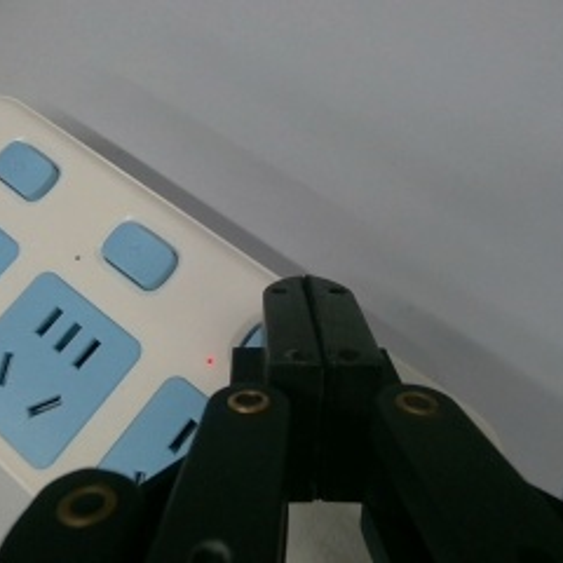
estimated width of the blue button near (24,170):
1.2 cm.
